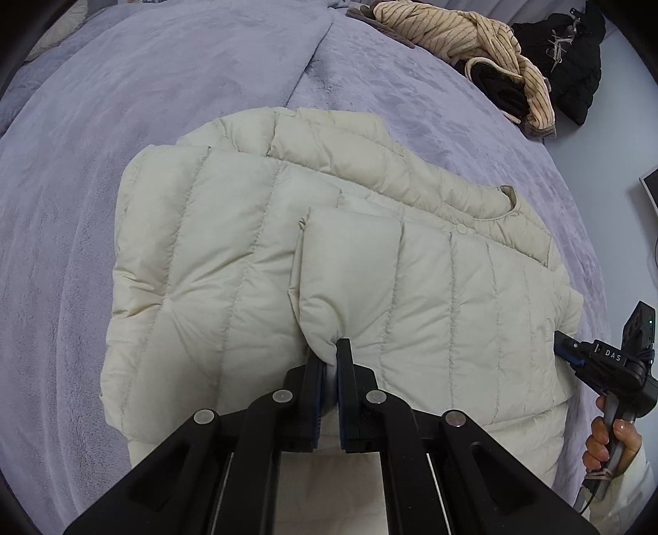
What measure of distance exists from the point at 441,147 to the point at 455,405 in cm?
25.5

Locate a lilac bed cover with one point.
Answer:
(123,103)

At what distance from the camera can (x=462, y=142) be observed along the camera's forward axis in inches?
10.53

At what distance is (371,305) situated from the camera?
126 millimetres

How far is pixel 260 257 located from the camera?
0.115 m

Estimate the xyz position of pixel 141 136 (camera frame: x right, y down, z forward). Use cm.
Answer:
(-14.8, -11.1, 13.1)

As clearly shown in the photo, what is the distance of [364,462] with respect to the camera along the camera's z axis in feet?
0.344

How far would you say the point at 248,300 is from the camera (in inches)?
4.35

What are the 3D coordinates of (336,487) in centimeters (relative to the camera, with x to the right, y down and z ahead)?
(0.2, 10.4, 9.4)

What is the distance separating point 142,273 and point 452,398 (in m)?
0.174

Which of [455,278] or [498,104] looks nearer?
[455,278]

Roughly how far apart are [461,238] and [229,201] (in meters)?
0.152

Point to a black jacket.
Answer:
(576,61)

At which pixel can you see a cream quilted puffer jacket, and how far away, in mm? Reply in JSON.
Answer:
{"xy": [230, 263], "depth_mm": 111}

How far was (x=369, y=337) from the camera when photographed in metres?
0.123

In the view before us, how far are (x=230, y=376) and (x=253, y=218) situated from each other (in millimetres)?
74

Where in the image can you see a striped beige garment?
[472,32]

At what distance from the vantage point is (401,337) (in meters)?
0.128

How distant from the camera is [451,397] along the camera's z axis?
12.0 cm

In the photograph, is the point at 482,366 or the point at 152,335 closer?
the point at 152,335

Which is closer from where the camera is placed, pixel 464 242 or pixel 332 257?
pixel 332 257
